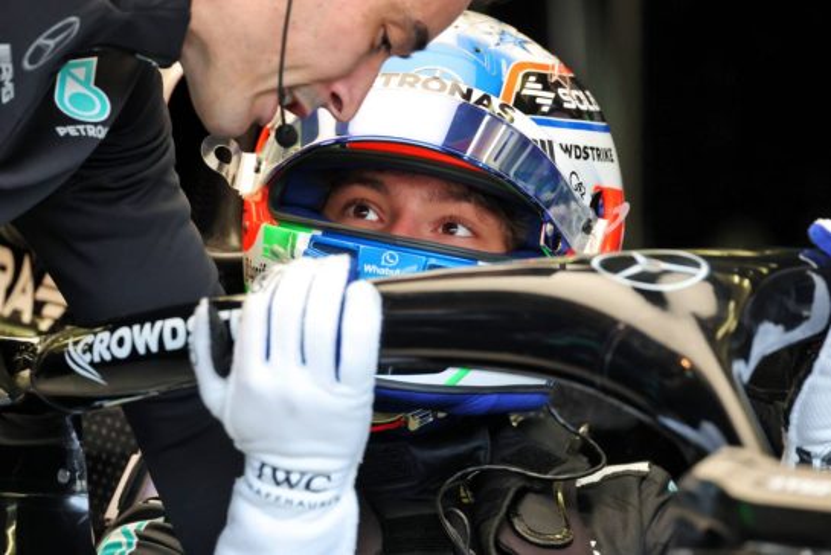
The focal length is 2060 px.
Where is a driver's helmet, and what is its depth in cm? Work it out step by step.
Pixel: (458, 141)
Opposite edges: (247, 278), (598, 107)
Span in pixels = sqrt((598 - 247)^2 + (278 - 107)^2) = 390 px
Actual span ≈ 26.5 cm
Depth = focal length * actual span / span in pixels = 2060 * 26.5 / 390 = 140.0 cm
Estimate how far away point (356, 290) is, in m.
0.938
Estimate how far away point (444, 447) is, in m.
1.334
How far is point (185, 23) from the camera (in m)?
1.129
